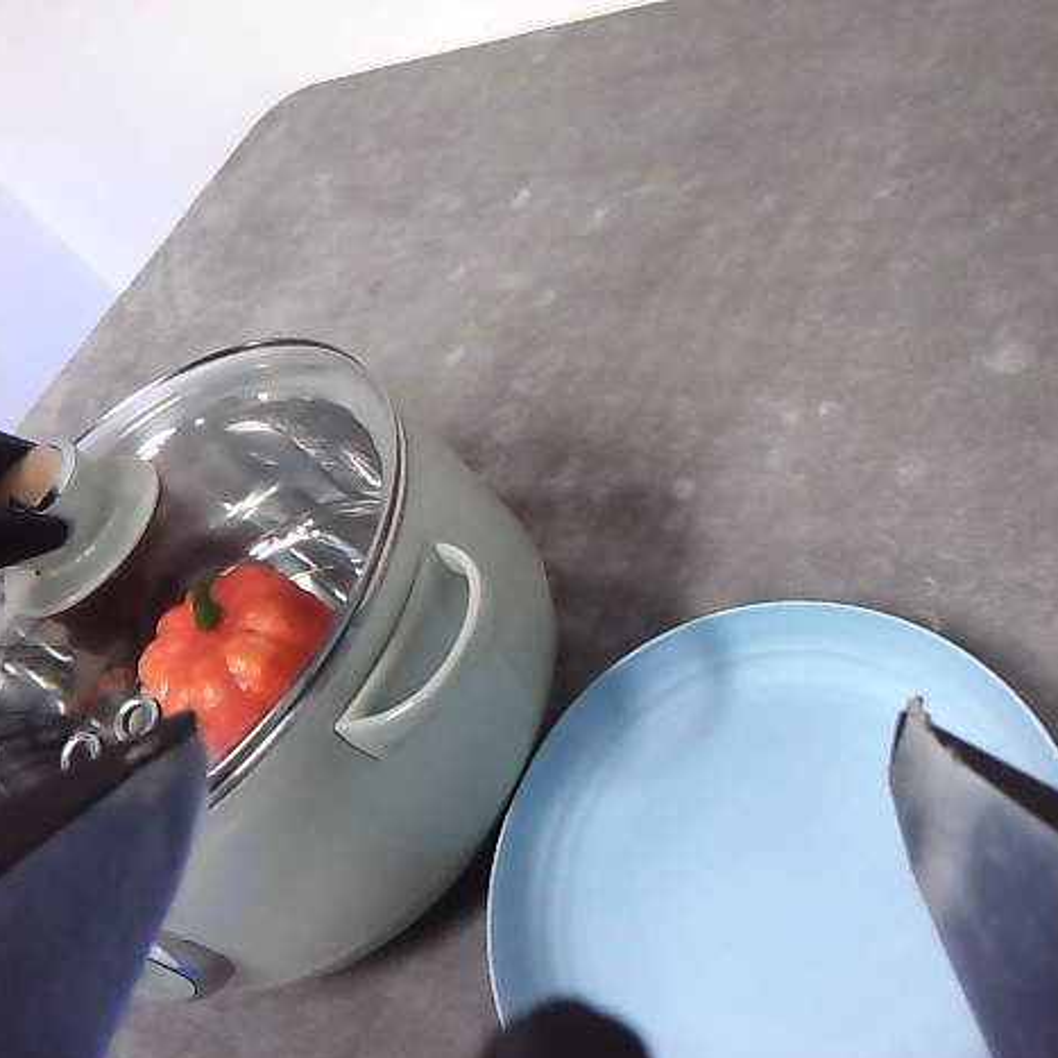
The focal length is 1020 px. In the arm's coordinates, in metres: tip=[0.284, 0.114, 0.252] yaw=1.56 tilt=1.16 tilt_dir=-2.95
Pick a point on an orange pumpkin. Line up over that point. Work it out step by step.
Orange pumpkin: pixel (232, 644)
Going straight down, the gripper lands: below the image
Gap right in the image ≈ -0.198 m
Gap up in the image ≈ 0.171 m
Image right, in the arm's axes = (cos(yaw), sin(yaw)) = (cos(1.56), sin(1.56)) = (0.011, 1.000)
Image up, in the arm's axes = (-sin(yaw), cos(yaw)) = (-1.000, 0.011)
Move = gap right × image right + gap up × image up = -0.198 × (0.011, 1.000) + 0.171 × (-1.000, 0.011) = (-0.173, -0.196) m
Goal = tip + move = (0.284, 0.114) + (-0.173, -0.196) = (0.111, -0.082) m
Distance to move = √((-0.173)² + (-0.196)²) = 0.261 m
Lined up already (within 0.02 m)? 0.261 ≥ 0.02, so no
